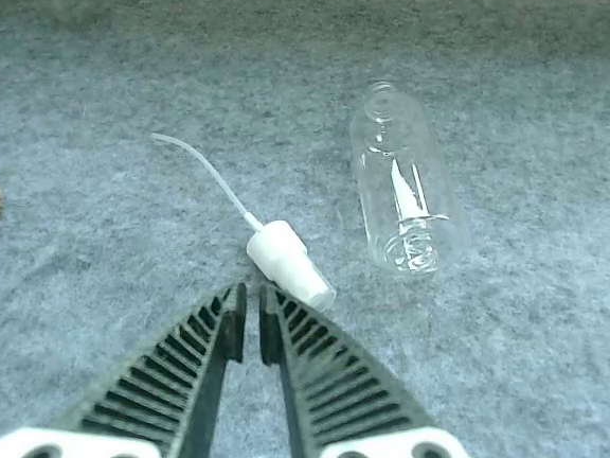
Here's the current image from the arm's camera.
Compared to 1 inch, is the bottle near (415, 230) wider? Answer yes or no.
Yes.
